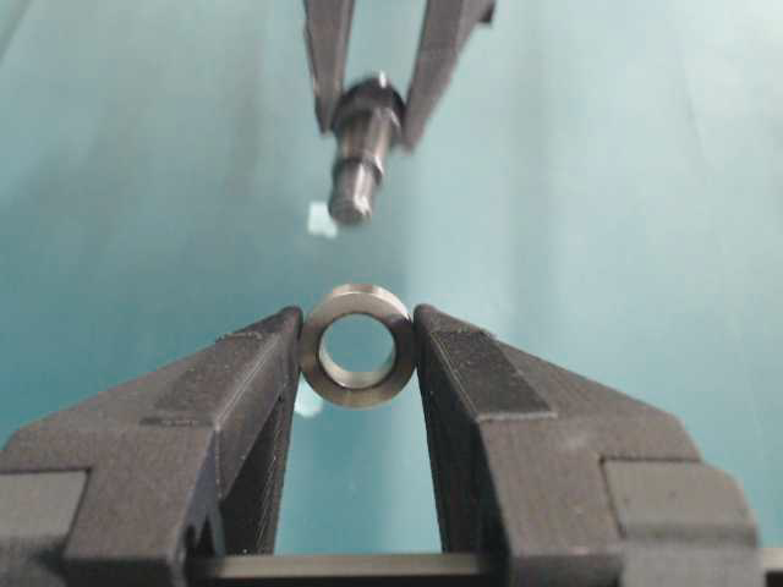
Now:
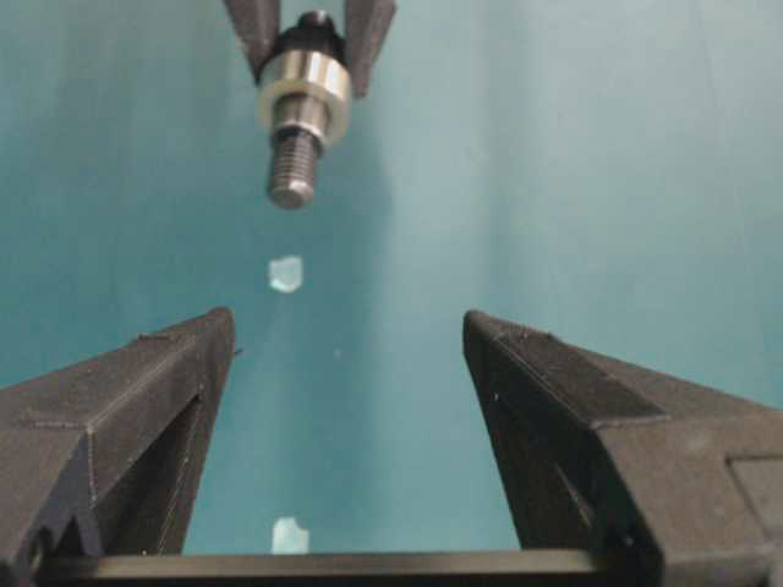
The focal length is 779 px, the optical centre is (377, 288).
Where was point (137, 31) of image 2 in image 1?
[166, 98]
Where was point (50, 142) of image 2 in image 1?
[54, 188]
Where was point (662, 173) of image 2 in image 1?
[693, 310]
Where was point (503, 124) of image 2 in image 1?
[533, 240]
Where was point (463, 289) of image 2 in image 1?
hidden
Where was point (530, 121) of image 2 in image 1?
[560, 241]
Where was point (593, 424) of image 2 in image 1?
on the gripper
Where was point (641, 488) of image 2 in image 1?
on the gripper
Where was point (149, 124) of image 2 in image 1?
[165, 186]
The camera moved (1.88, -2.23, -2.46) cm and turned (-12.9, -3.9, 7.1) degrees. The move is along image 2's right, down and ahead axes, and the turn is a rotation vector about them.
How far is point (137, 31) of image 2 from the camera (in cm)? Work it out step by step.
In image 1: (166, 98)
Lens distortion: small
Corrected for the turn = (166, 98) rotated by (12.9, 3.9, -7.1) degrees = (173, -69)
Disparity in y = -69 - 31 = -100 px
Pixels from centre = -69 - 288 = -357 px
Depth = (focal length * move down - pixels from centre * move ahead) / disparity = (779 * (-2.23) - (-357) * (-2.46)) / (-100) = (-1737.17 - 878.22) / (-100) = -2615.39 / (-100) = 26.2 cm
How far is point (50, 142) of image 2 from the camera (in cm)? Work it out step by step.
In image 1: (54, 188)
Lens distortion: small
Corrected for the turn = (54, 188) rotated by (12.9, 3.9, -7.1) degrees = (79, 46)
Disparity in y = 46 - 142 = -96 px
Pixels from centre = 46 - 288 = -242 px
Depth = (focal length * move down - pixels from centre * move ahead) / disparity = (779 * (-2.23) - (-242) * (-2.46)) / (-96) = (-1737.17 - 595.32) / (-96) = -2332.49 / (-96) = 24.3 cm
